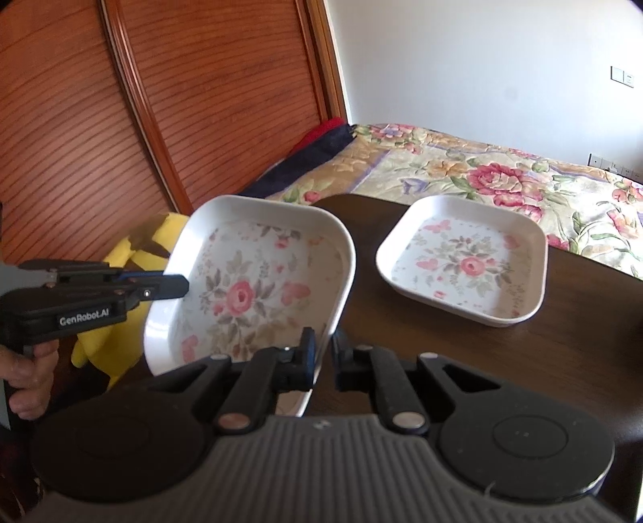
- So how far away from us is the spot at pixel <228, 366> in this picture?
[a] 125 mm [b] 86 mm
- b
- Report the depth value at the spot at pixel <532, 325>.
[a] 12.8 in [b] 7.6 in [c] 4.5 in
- b
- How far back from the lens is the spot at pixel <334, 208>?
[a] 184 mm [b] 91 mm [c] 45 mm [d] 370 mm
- d
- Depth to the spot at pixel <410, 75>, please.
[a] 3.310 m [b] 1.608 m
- b
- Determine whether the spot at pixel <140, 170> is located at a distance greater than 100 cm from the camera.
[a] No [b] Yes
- a
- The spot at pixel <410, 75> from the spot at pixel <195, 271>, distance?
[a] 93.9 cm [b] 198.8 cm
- b
